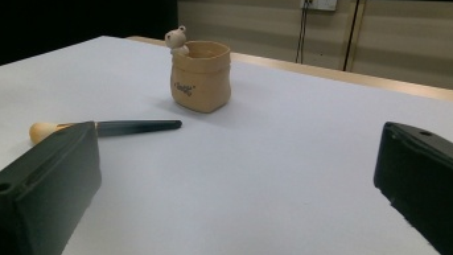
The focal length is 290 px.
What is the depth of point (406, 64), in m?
1.350
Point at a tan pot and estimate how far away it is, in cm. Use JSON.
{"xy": [200, 85], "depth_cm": 36.0}
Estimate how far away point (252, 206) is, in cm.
24.0
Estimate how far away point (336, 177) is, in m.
0.267
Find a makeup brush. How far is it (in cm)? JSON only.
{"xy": [108, 128], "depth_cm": 33.3}
